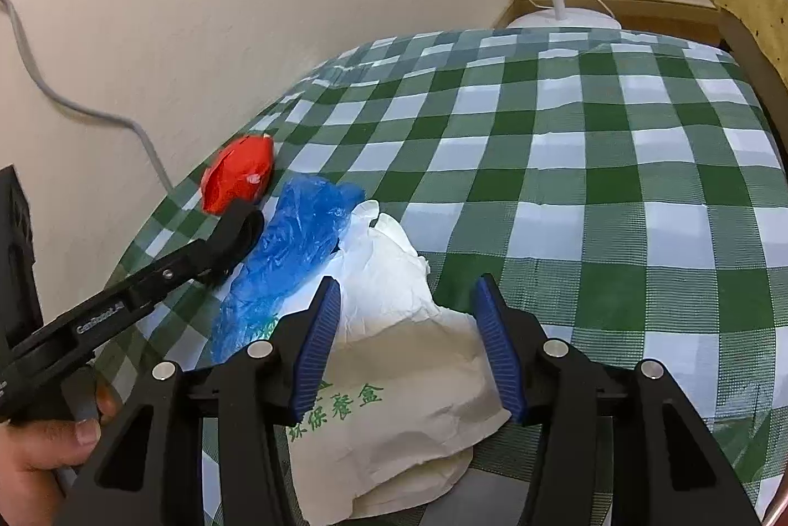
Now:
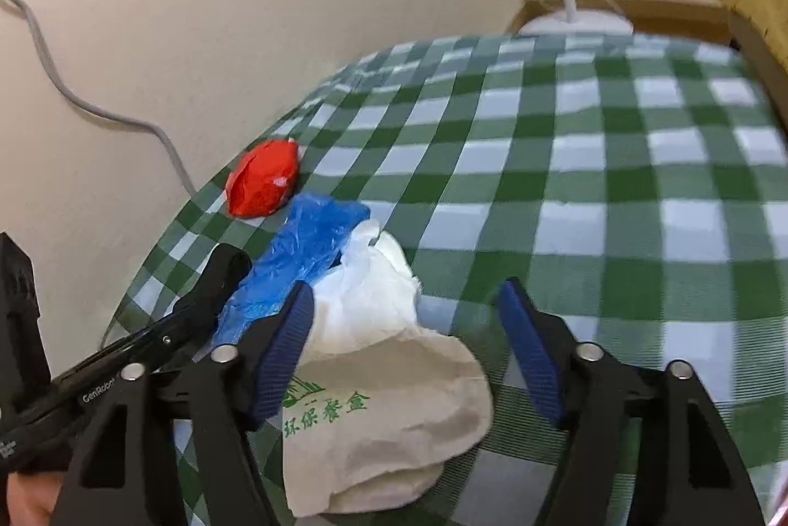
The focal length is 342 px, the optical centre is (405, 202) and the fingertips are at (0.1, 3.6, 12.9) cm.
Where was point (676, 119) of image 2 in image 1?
[661, 119]
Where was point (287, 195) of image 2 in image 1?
[261, 192]
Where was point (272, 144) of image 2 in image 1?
[248, 140]
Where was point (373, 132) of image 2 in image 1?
[349, 129]
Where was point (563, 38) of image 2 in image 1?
[547, 33]
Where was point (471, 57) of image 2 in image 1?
[451, 52]
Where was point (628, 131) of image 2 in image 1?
[611, 130]
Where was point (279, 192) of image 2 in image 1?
[253, 189]
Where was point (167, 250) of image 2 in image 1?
[143, 247]
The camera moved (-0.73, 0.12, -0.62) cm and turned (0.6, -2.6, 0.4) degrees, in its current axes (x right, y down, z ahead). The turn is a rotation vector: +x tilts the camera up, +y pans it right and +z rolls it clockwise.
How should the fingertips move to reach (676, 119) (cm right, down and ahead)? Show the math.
In image 1: (661, 119)
Lens distortion: too large to triangulate
Depth ≈ 14.9 cm
Right of the camera ≈ 15.9 cm
Down from the camera ≈ -4.9 cm
Offset = (right, down, depth) − fingertips = (15.9, -4.9, 14.9) − (0.1, 3.6, 12.9) = (15.8, -8.5, 2.0) cm
Between the fingers? no
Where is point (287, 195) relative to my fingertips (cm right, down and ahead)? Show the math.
In image 1: (261, 192)
Lens distortion: small
Corrected for the turn = (261, 192) rotated by (-0.6, 2.6, -0.4) degrees = (279, 197)
Disparity in x = 279 − 287 = -8 px, too small to triangulate
Depth ≈ 25.4 cm
Right of the camera ≈ -9.2 cm
Down from the camera ≈ -0.6 cm
Offset = (right, down, depth) − fingertips = (-9.2, -0.6, 25.4) − (0.1, 3.6, 12.9) = (-9.3, -4.2, 12.5) cm
Between the fingers? no
